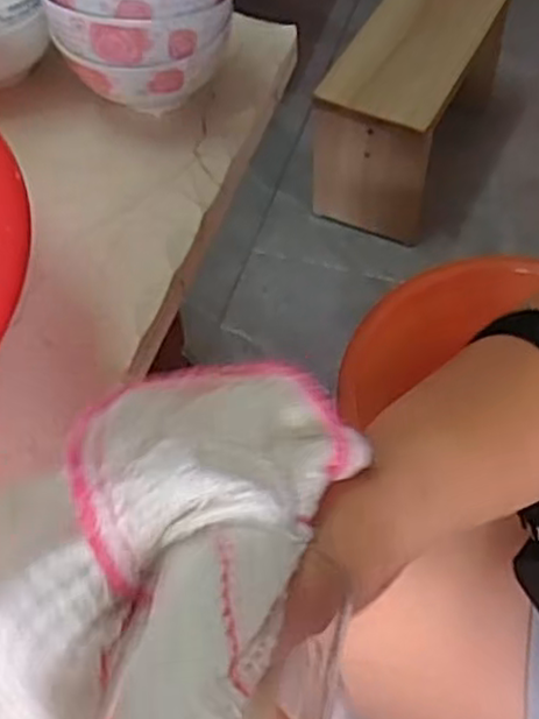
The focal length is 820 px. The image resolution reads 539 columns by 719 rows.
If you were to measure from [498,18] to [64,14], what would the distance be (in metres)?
0.75

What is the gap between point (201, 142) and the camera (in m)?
0.54

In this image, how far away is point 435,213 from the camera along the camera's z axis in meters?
1.10

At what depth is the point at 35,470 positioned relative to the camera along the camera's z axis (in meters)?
0.42

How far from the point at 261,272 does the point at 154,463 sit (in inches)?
35.23

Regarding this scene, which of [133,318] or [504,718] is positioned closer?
[504,718]

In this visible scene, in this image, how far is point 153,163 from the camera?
541 mm

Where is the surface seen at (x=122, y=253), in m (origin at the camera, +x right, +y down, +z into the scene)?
(-0.084, -0.059, 0.493)

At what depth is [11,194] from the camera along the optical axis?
15.38 inches

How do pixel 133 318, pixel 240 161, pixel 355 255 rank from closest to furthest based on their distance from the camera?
pixel 133 318 < pixel 240 161 < pixel 355 255

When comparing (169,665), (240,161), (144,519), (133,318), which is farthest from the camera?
(240,161)

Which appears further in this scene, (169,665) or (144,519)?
(144,519)

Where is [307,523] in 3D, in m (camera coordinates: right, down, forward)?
(0.010, 0.044, 0.212)

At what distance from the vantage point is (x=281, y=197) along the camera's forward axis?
1.17 meters

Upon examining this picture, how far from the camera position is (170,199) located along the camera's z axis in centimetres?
51.8

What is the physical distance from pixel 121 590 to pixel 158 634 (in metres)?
0.03

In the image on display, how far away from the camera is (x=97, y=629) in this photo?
0.21 meters

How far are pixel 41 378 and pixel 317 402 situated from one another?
25.8 centimetres

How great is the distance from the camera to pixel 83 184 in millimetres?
526

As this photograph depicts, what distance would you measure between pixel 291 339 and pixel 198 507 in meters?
0.87

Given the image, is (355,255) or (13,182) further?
(355,255)

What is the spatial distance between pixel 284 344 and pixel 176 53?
1.949 ft

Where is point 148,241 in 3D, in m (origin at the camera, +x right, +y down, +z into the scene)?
(-0.070, -0.067, 0.498)
